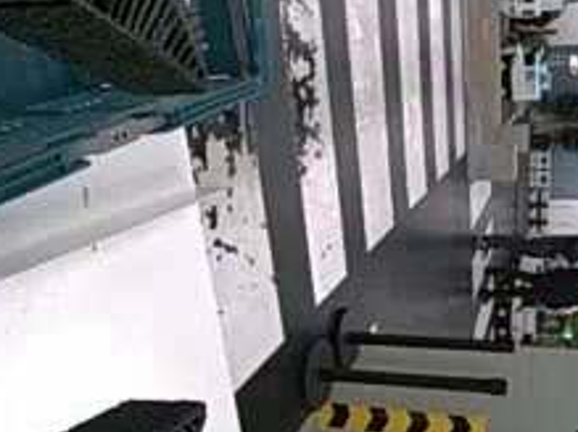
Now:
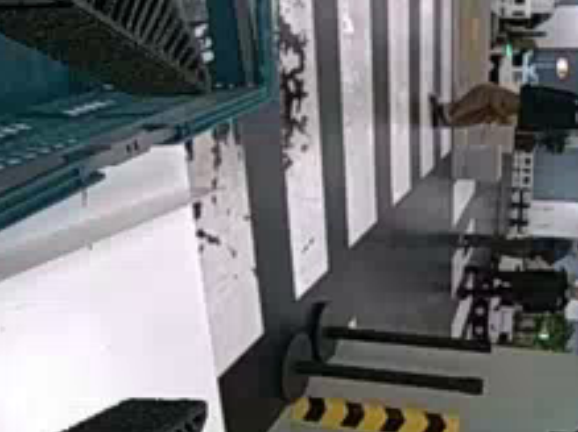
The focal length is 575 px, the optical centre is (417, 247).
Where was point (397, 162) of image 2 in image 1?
[412, 165]
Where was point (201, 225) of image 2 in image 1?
[218, 234]
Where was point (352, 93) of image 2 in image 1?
[364, 99]
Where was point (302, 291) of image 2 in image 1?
[320, 298]
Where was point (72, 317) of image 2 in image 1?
[78, 319]
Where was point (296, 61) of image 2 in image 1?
[307, 69]
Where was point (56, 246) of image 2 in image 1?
[58, 246]
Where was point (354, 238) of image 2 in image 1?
[372, 244]
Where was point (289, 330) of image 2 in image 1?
[309, 338]
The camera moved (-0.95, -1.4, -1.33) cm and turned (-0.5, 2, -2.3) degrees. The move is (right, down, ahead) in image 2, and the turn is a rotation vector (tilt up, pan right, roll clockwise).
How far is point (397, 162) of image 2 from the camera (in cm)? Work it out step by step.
Same point in image 1: (412, 165)
Lens distortion: small
Without the rotation = (412, 165) rotated by (0.5, -2, 2.3) degrees = (395, 159)
Shift in y = 159 - 162 = -3 px, too small to triangulate
Estimated depth ~ 417.3 cm
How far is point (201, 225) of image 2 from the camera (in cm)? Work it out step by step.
Same point in image 1: (218, 234)
Lens distortion: small
Without the rotation = (218, 234) rotated by (0.5, -2, 2.3) degrees = (196, 220)
Shift in x = 196 - 201 = -5 px, too small to triangulate
Estimated depth ~ 188.0 cm
